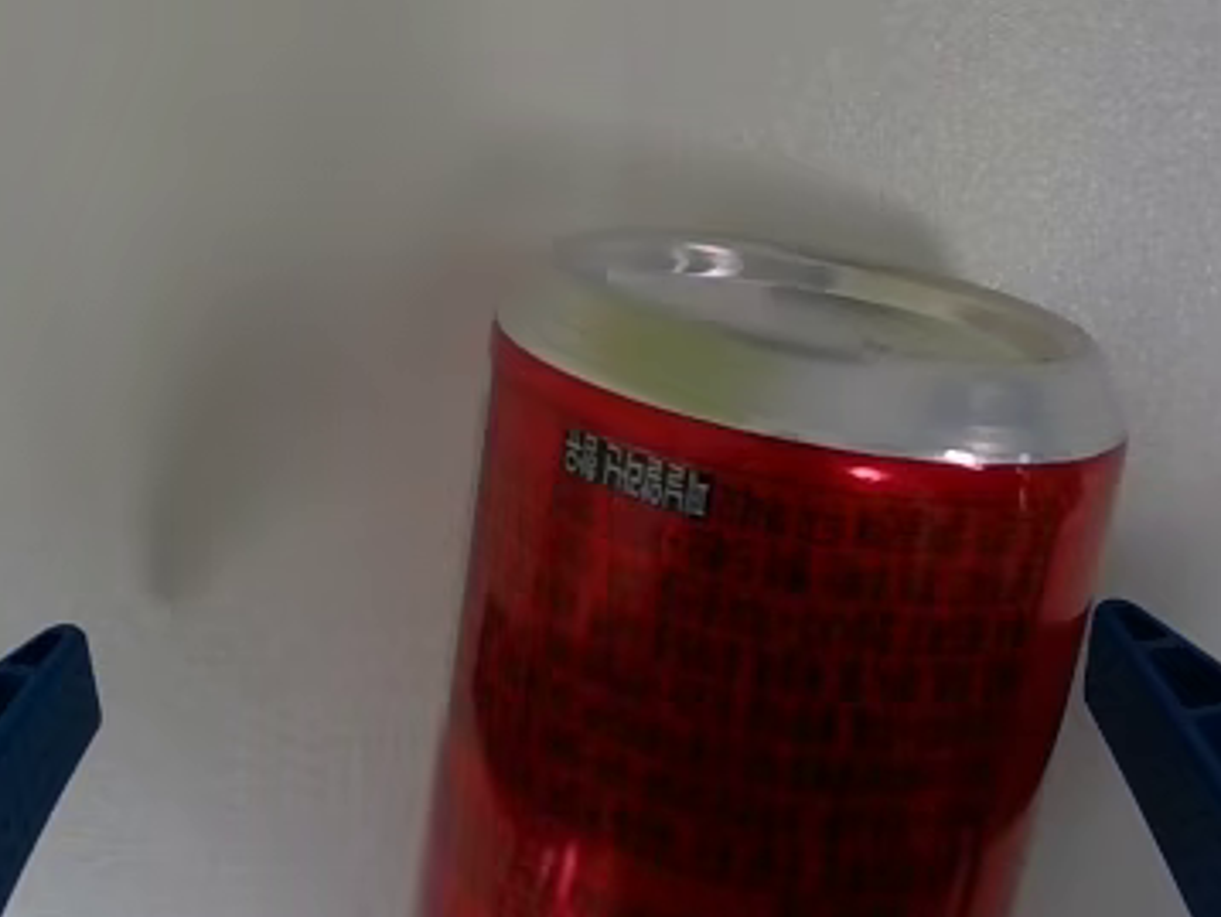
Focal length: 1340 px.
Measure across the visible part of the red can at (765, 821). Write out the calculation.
Physical size: about 4.8 cm
Opposite edges: (436, 777), (1021, 856)
Apparent size = sqrt((1021 - 436)^2 + (856 - 777)^2) = 590 px
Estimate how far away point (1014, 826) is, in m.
0.103
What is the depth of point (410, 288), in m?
0.140
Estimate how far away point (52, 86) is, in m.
0.140
